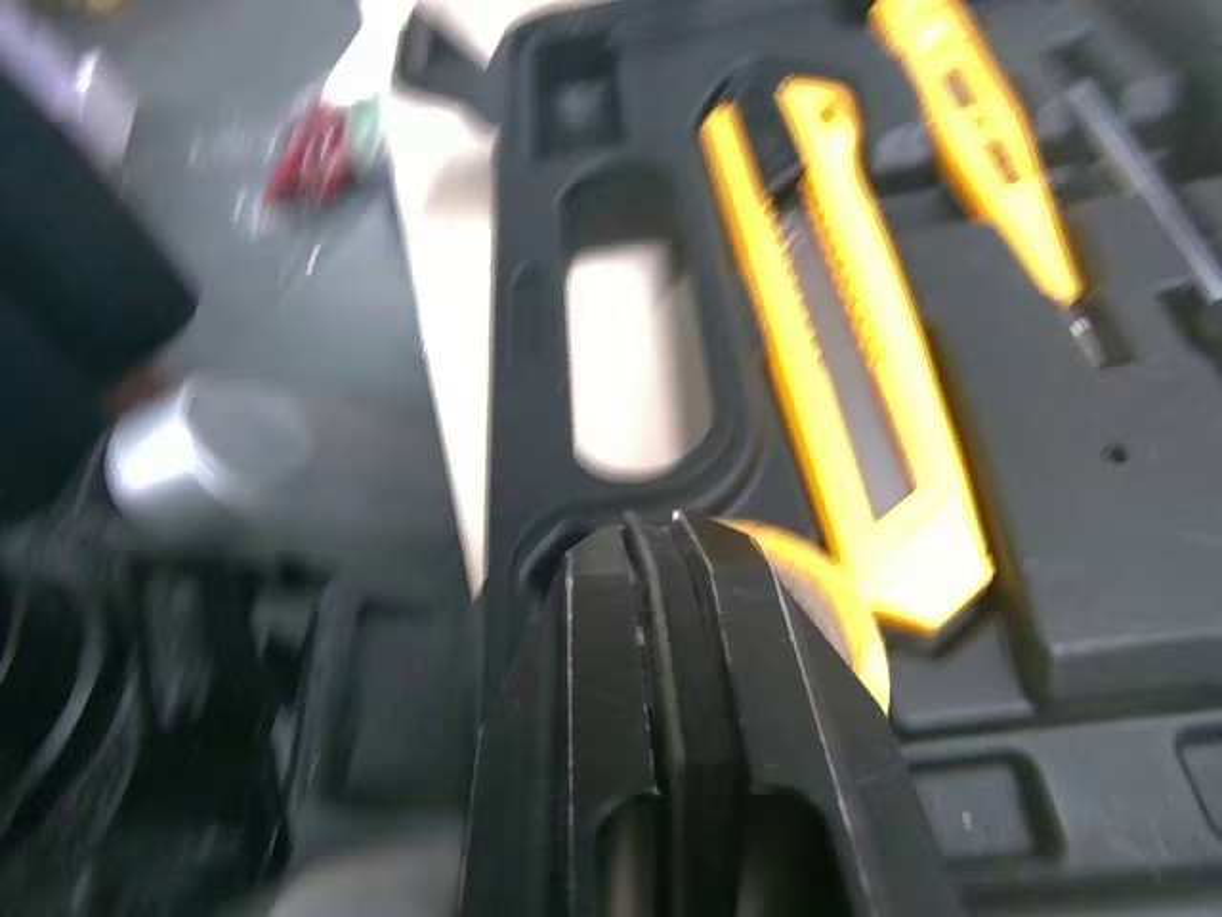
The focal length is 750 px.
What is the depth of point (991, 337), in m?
0.132
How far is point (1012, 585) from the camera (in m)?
0.113
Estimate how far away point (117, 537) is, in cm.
26.3
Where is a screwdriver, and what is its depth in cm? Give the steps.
Position in the image: (986, 144)
Edges: (959, 197), (1040, 158)
Size in pixels = √((1040 - 959)² + (197 - 158)²) = 90 px
Actual size ≈ 2.0 cm
Depth = focal length · actual size / size in pixels = 750 · 2.0 / 90 = 16.7 cm
